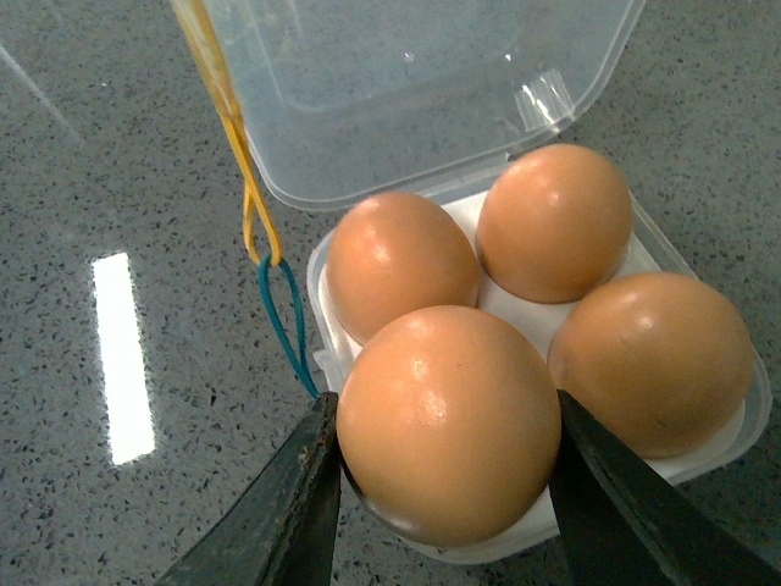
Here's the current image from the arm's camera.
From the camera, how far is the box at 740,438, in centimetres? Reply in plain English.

Relative to the camera, the box at 740,438 sits at a depth of 10.9 cm.

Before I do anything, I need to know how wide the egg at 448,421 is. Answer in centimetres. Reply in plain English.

The width of the egg at 448,421 is 3.9 cm.

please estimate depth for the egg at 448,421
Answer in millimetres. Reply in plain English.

In camera coordinates, the egg at 448,421 has a depth of 75 mm.

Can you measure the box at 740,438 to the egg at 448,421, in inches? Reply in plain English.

The distance from the box at 740,438 to the egg at 448,421 is 3.1 in.

